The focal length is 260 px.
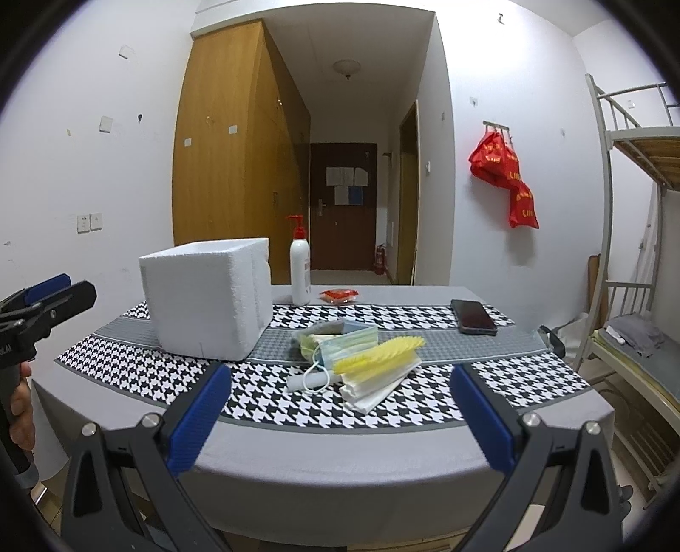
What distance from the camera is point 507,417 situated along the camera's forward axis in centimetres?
6.5

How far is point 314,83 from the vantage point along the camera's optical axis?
240.5 cm

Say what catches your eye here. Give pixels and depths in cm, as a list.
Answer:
- pump bottle (299, 267): 55.6 cm
- box (208, 297): 32.3 cm

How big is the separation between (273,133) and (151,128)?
106.7 centimetres

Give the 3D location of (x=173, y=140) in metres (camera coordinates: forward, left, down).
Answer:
(1.349, 1.191, -1.059)

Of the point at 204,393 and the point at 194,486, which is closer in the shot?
the point at 204,393

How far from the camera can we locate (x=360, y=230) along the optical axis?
13.224ft

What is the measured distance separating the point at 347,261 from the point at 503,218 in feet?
9.753

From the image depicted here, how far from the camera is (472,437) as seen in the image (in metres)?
0.212

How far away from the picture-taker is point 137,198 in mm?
1130

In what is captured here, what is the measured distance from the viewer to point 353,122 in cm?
351.9

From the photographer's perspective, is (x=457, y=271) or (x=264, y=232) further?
(x=264, y=232)

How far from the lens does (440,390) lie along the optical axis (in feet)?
0.969

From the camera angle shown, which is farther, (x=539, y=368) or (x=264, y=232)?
(x=264, y=232)

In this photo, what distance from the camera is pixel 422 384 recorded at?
12.19 inches

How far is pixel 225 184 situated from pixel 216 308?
1453mm

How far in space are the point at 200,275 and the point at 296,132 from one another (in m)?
3.051

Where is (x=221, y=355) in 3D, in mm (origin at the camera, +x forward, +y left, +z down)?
(349, 176, 98)
